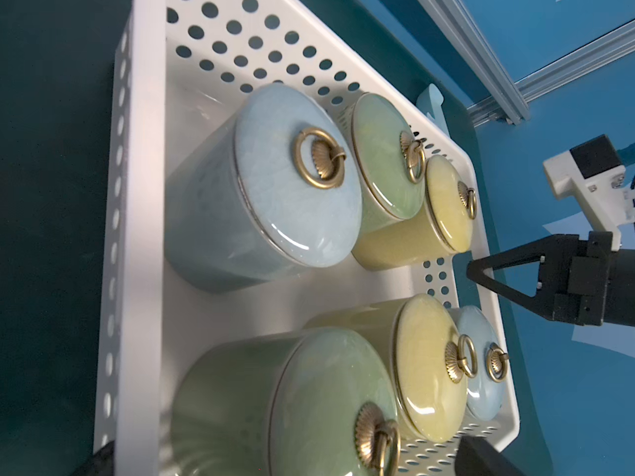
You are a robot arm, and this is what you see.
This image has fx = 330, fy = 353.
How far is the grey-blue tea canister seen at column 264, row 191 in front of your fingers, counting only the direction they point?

Roughly 5.8cm.

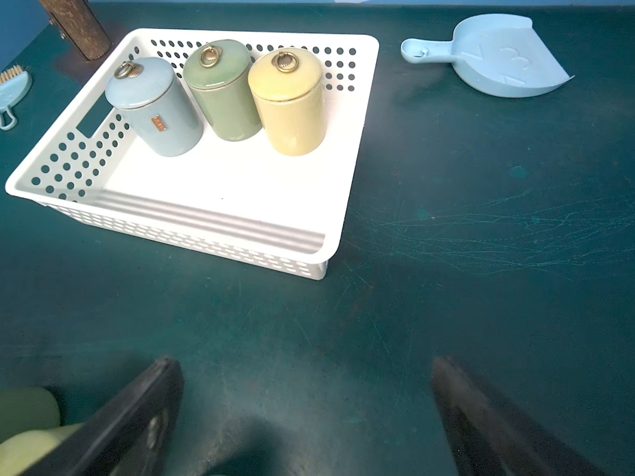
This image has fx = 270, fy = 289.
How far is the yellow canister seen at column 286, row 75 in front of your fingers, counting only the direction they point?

Roughly 25.6cm.

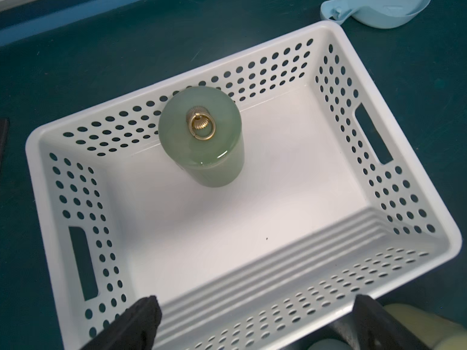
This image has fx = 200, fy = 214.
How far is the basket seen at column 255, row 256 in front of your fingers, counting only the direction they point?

Roughly 12.1cm.

